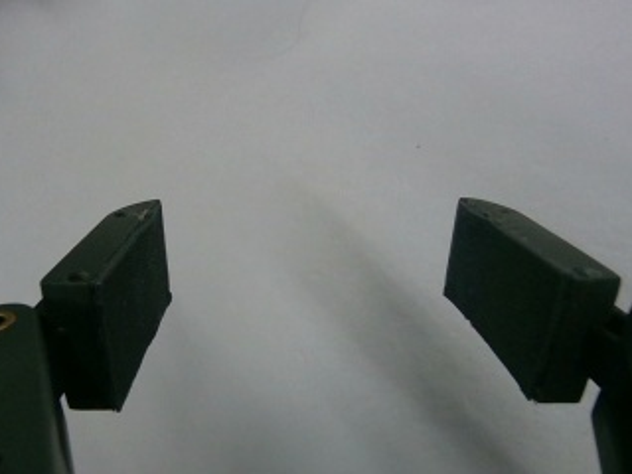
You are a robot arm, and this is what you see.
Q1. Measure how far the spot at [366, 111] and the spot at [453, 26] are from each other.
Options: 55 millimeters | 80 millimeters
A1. 55 millimeters

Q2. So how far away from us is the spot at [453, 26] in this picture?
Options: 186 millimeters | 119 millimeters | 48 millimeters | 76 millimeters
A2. 186 millimeters

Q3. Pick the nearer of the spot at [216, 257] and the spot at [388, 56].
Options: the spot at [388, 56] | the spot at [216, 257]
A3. the spot at [216, 257]

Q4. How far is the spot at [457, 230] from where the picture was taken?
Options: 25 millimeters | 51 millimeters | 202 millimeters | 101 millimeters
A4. 101 millimeters

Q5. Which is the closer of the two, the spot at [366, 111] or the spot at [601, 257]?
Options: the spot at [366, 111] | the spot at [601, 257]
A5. the spot at [601, 257]

